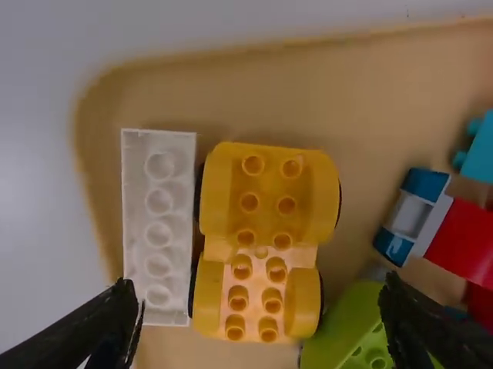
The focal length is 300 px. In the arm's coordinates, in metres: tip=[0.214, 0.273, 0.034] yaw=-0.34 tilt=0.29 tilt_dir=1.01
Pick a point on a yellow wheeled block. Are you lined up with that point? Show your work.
Yellow wheeled block: pixel (270, 188)
Going straight down, the gripper lands at: (248, 250)
Gap right in the image ≈ 0.009 m
Gap up in the image ≈ 0.028 m
Image right, in the arm's axes = (cos(yaw), sin(yaw)) = (cos(-0.34), sin(-0.34)) = (0.943, -0.333)
Image up, in the arm's axes = (-sin(yaw), cos(yaw)) = (0.333, 0.943)
Move = gap right × image right + gap up × image up = 0.009 × (0.943, -0.333) + 0.028 × (0.333, 0.943) = (0.018, 0.023) m
Target = tip + move = (0.214, 0.273) + (0.018, 0.023) = (0.232, 0.296) m
Distance to move = √(0.018² + 0.023²) = 0.029 m
Lined up (within 0.02 m)? 0.029 ≥ 0.02, so no
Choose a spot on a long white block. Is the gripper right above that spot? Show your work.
Long white block: pixel (159, 223)
Going straight down, the gripper lands at: (248, 250)
Gap right in the image ≈ -0.040 m
Gap up in the image ≈ 0.011 m
Image right, in the arm's axes = (cos(yaw), sin(yaw)) = (cos(-0.34), sin(-0.34)) = (0.943, -0.333)
Image up, in the arm's axes = (-sin(yaw), cos(yaw)) = (0.333, 0.943)
Move = gap right × image right + gap up × image up = -0.040 × (0.943, -0.333) + 0.011 × (0.333, 0.943) = (-0.034, 0.024) m
Target = tip + move = (0.214, 0.273) + (-0.034, 0.024) = (0.180, 0.297) m
Distance to move = √((-0.034)² + 0.024²) = 0.042 m
Lined up (within 0.02 m)? 0.042 ≥ 0.02, so no
